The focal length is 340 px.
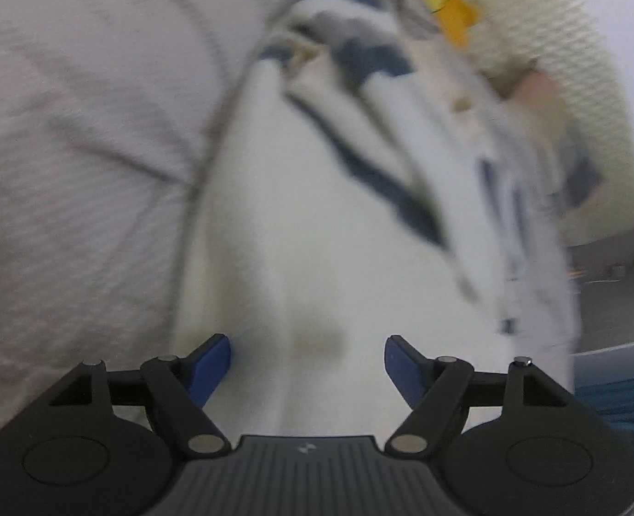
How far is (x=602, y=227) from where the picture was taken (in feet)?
3.926

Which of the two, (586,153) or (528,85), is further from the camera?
(586,153)

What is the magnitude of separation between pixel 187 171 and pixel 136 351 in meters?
0.102

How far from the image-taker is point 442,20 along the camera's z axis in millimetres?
588

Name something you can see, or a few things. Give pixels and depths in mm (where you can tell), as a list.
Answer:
- pale grey textured cloth [56,156]: 128 mm
- white garment [309,248]
- yellow strip [447,5]: 633 mm

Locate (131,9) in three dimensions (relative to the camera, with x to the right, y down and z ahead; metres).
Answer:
(-0.126, -0.171, 0.164)

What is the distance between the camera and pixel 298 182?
0.224 m

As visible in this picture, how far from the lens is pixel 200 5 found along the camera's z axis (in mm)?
204

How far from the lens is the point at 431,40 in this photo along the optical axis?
1.735ft

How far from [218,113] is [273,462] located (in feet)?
0.673

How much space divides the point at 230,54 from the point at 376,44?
15.0 centimetres

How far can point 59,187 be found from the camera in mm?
129

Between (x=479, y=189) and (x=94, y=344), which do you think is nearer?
(x=94, y=344)

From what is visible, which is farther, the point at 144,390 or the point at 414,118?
the point at 414,118

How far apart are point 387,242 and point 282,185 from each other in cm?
10.7

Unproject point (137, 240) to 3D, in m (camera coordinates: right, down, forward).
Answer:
(-0.091, -0.009, 0.158)

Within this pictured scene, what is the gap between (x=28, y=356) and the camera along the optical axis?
0.108 m

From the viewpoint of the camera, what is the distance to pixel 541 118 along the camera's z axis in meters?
0.818
